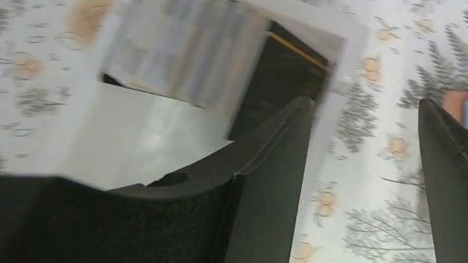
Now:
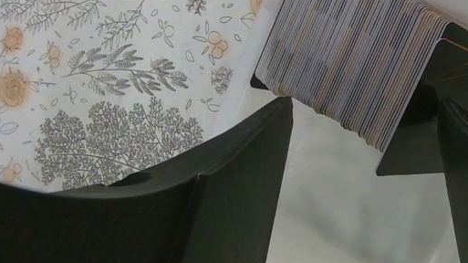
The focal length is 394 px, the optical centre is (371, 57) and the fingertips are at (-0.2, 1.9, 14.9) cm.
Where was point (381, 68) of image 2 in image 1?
[223, 55]
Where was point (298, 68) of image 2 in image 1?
[150, 60]
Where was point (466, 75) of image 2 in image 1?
[285, 65]
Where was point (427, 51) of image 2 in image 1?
[257, 41]
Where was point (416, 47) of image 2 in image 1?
[249, 38]
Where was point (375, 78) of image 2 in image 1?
[218, 63]
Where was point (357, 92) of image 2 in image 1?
[204, 75]
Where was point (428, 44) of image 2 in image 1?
[257, 36]
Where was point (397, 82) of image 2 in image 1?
[236, 65]
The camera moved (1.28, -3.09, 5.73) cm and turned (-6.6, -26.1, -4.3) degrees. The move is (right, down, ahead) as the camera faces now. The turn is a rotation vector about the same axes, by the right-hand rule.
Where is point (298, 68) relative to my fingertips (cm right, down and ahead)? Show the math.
Match in image 1: (150, 60)
Lens distortion: small
Corrected for the turn = (150, 60) rotated by (6.6, 26.1, 4.3) degrees = (350, 8)
Disparity in y = 8 - 68 = -60 px
Pixels from centre = 8 - 57 = -49 px
Depth = (focal length × move down - pixels from centre × move ahead) / disparity = (394 × (-3.09) - (-49) × 5.73) / (-60) = (-1217.46 - (-280.77)) / (-60) = -936.69 / (-60) = 15.6 cm
Right of the camera = (x - centre x) × depth / focal length = (298 - 371) × 15.6 / 394 = -2.9 cm
Down from the camera = (y - centre y) × depth / focal length = (68 - 57) × 15.6 / 394 = 0.4 cm
From the fingertips = (right, down, depth) - fingertips = (-2.9, 0.4, 15.6) - (-0.2, 1.9, 14.9) = (-2.7, -1.5, 0.7) cm
Would the fingertips close on that exact spot? no
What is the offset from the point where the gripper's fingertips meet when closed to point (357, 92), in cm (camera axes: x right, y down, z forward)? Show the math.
Match in image 1: (204, 75)
Lens distortion: small
Corrected for the turn = (204, 75) rotated by (6.6, 26.1, 4.3) degrees = (393, 24)
Disparity in y = 24 - 92 = -68 px
Pixels from centre = 24 - 57 = -33 px
Depth = (focal length × move down - pixels from centre × move ahead) / disparity = (394 × (-3.09) - (-33) × 5.73) / (-68) = (-1217.46 - (-189.09)) / (-68) = -1028.37 / (-68) = 15.1 cm
Right of the camera = (x - centre x) × depth / focal length = (357 - 371) × 15.1 / 394 = -0.5 cm
Down from the camera = (y - centre y) × depth / focal length = (92 - 57) × 15.1 / 394 = 1.3 cm
From the fingertips = (right, down, depth) - fingertips = (-0.5, 1.3, 15.1) - (-0.2, 1.9, 14.9) = (-0.3, -0.6, 0.2) cm
Would the fingertips close on that exact spot? yes
